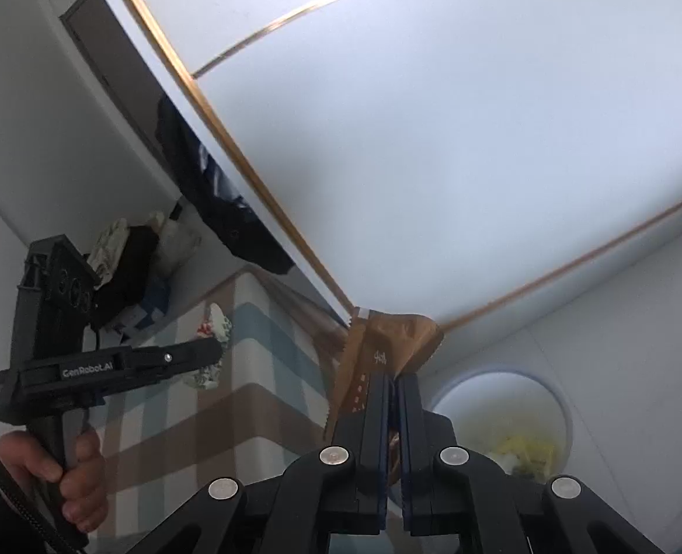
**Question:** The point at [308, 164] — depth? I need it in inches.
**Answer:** Its depth is about 16.1 in.

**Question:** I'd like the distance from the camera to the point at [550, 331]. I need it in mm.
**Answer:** The camera is 645 mm from the point at [550, 331].

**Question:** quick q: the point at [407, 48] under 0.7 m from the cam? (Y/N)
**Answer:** Y

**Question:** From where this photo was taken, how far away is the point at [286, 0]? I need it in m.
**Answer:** Maybe 0.285 m.

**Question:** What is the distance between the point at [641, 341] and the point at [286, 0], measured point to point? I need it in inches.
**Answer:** Roughly 31.4 in in a straight line.

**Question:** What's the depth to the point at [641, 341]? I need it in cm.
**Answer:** Around 51.4 cm.

